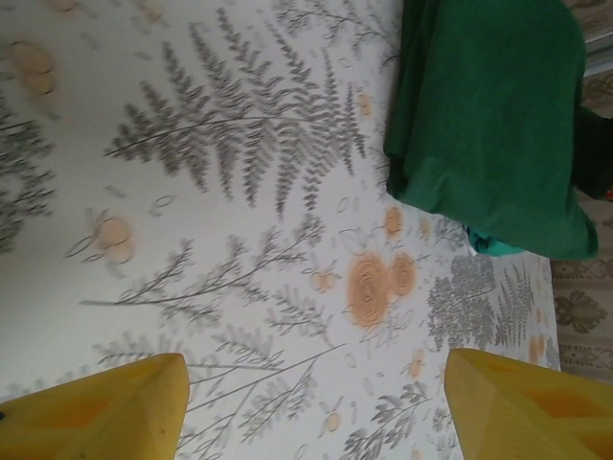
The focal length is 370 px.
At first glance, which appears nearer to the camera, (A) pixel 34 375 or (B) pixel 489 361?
(B) pixel 489 361

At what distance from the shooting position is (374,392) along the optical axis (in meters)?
0.229

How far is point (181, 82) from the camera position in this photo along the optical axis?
15.4 cm

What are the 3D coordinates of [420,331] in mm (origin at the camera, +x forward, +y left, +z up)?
(274, -81, -74)

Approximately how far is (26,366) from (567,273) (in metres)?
0.708

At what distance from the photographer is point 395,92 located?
0.913 ft

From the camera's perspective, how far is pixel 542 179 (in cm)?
28.7

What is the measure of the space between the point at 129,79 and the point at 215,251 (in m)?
0.074

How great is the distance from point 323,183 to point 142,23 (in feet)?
0.373

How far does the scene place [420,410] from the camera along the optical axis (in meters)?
0.267

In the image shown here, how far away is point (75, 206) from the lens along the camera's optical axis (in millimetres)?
123

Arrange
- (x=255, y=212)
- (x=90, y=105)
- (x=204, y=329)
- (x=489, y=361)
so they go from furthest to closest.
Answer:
(x=255, y=212) > (x=204, y=329) > (x=90, y=105) > (x=489, y=361)

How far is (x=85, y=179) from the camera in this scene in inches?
4.94

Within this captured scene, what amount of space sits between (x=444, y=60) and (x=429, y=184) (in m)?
0.087

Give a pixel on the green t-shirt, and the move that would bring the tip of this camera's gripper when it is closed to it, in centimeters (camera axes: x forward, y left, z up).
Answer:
(488, 115), offset (17.3, -12.7, 11.7)

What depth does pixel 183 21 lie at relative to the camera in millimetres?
157

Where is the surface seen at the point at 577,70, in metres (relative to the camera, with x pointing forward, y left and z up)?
(0.303, -0.219, 0.131)

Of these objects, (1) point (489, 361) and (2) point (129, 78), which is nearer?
(1) point (489, 361)
